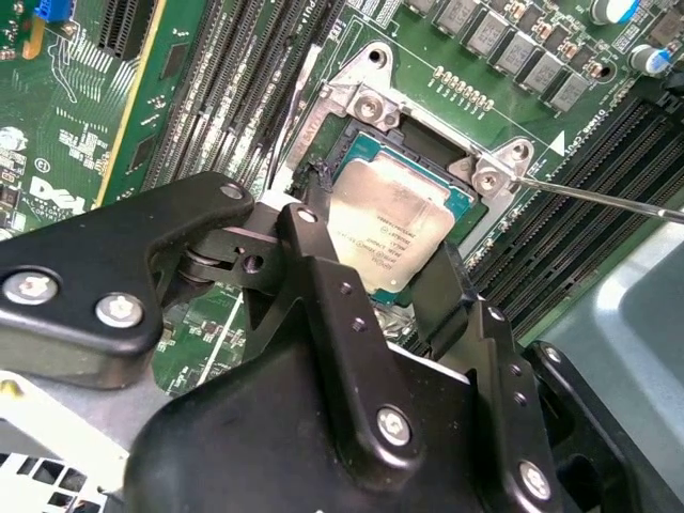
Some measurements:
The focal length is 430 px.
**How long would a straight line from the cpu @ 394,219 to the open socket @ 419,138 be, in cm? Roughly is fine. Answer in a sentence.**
Measured in 3D, the distance from the cpu @ 394,219 to the open socket @ 419,138 is 3 centimeters.

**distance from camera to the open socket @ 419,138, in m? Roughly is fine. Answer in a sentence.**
From the lens, the open socket @ 419,138 is about 0.14 meters away.

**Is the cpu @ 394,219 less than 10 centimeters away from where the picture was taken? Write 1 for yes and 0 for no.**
0

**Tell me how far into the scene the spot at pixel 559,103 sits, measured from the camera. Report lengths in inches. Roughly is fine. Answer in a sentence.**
The camera sees the spot at pixel 559,103 at a depth of 5 inches.

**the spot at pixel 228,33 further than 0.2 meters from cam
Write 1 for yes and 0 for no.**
0

